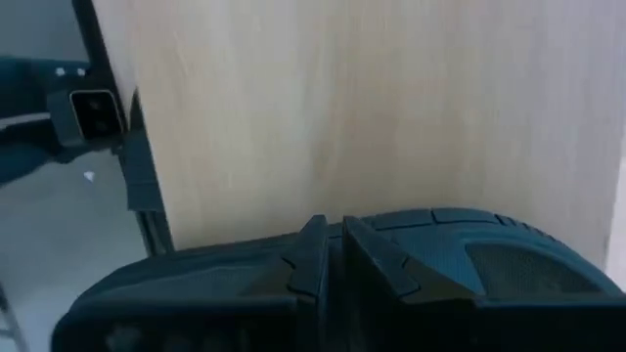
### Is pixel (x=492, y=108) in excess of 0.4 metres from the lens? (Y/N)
N

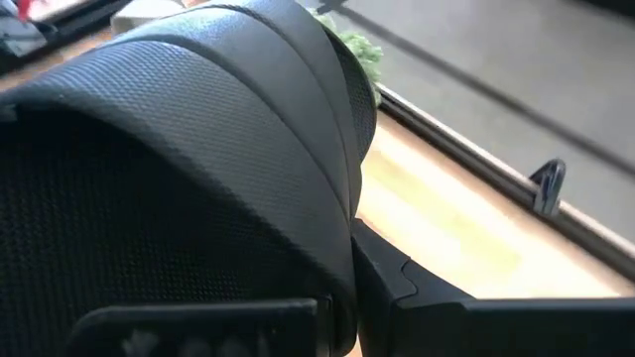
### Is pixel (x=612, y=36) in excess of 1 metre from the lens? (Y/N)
Y

